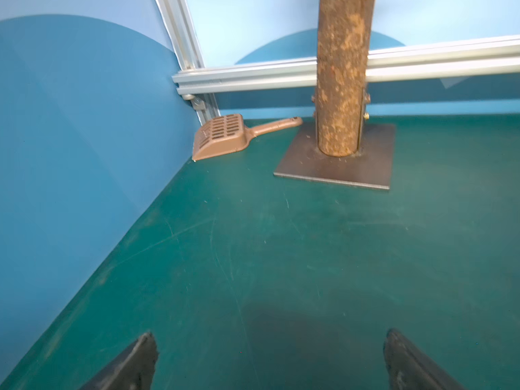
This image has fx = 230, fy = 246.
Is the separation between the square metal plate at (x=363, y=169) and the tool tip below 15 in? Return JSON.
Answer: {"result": true}
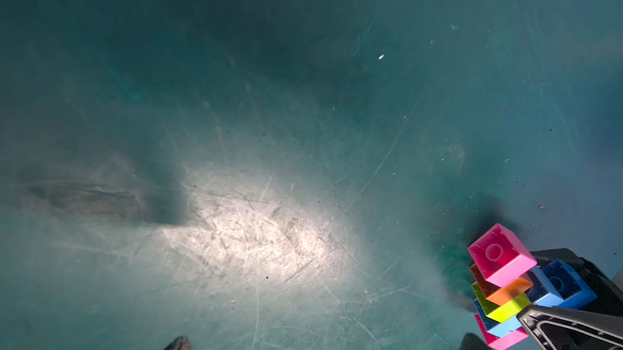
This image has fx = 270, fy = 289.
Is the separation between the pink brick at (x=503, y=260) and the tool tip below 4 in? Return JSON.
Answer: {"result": false}
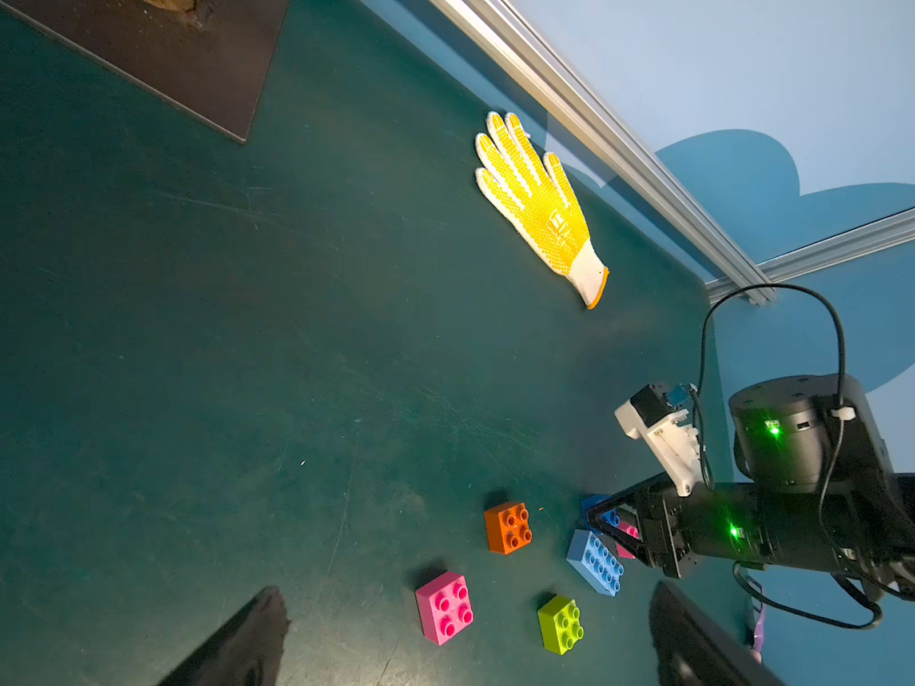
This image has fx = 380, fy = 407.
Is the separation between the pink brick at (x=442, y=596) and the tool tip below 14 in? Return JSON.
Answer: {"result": true}
